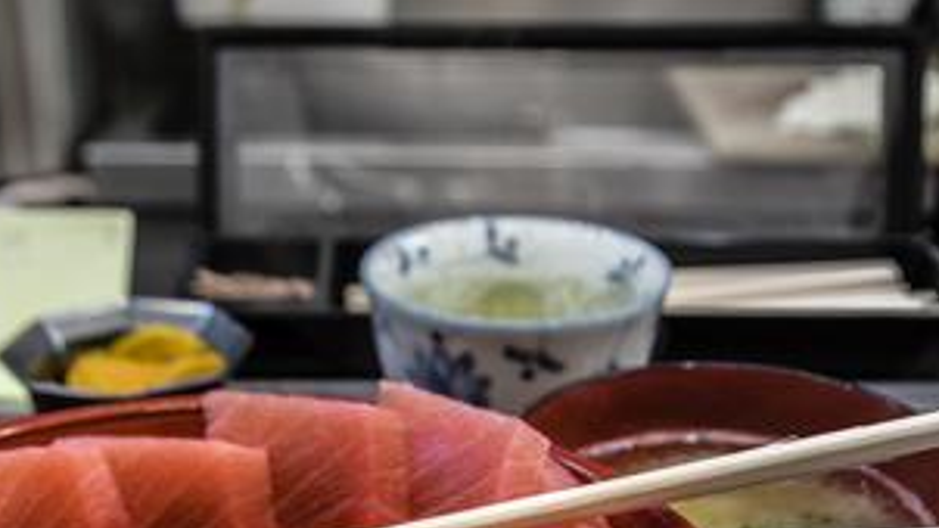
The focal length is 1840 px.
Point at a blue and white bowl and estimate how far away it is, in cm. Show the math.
Position in the image: (511, 340)
Opposite edges: (374, 312), (663, 296)
Span in pixels = sqrt((663 - 374)^2 + (312 - 296)^2) = 289 px
Actual span ≈ 7.9 cm
Distance from the camera = focal length * actual span / span in pixels = 1840 * 7.9 / 289 = 50.3 cm
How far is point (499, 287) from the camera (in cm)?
53.8
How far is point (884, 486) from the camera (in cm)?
44.1
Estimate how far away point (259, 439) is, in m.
0.409
